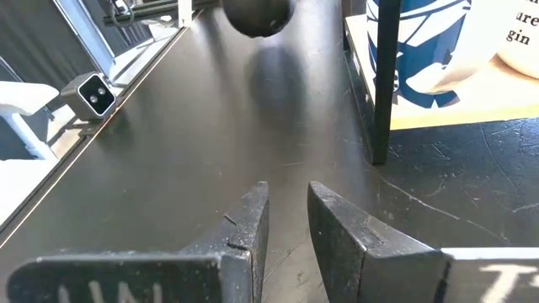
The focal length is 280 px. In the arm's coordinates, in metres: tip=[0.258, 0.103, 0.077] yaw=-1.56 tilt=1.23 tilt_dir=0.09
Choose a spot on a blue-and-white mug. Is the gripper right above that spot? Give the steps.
Blue-and-white mug: at (451, 29)
Spot straight below the gripper: (317, 286)
Gap right in the picture: about 0.091 m
Gap up in the picture: about 0.075 m
Picture right, in the arm's axes = (cos(yaw), sin(yaw)) = (cos(-1.56), sin(-1.56)) = (0.011, -1.000)
Picture up, in the arm's axes = (-sin(yaw), cos(yaw)) = (1.000, 0.011)
Move = gap right * picture right + gap up * picture up = 0.091 * (0.011, -1.000) + 0.075 * (1.000, 0.011) = (0.076, -0.090) m
New position = tip + move = (0.258, 0.103) + (0.076, -0.090) = (0.334, 0.013) m
Length of the move = sqrt(0.076^2 + (-0.090)^2) = 0.118 m
Lined up (within 0.02 m)? 0.118 >= 0.02, so no
